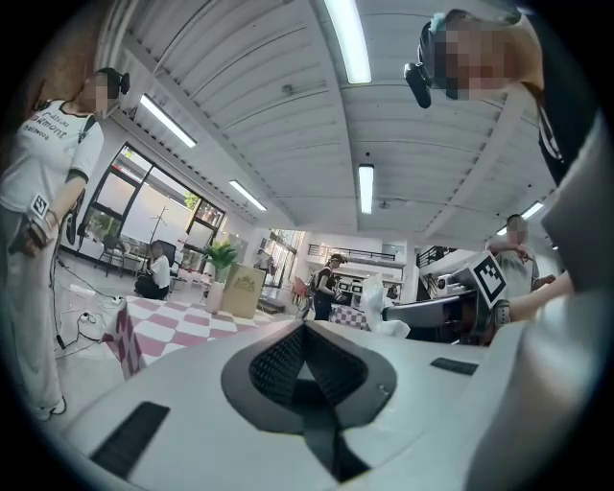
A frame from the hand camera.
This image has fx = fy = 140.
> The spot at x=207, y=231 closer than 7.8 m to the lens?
yes
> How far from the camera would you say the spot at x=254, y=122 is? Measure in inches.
67 in
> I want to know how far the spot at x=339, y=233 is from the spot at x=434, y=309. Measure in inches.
163 in
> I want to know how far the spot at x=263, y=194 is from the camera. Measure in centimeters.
337 cm
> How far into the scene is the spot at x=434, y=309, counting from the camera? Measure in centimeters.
13 cm
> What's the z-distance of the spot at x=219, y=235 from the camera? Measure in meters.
4.32 m
